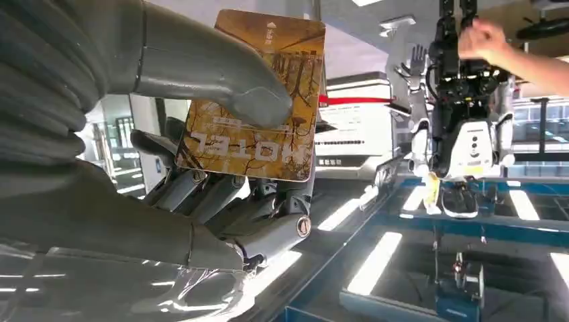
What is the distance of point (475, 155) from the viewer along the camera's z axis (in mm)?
1817

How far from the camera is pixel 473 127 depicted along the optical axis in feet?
5.862
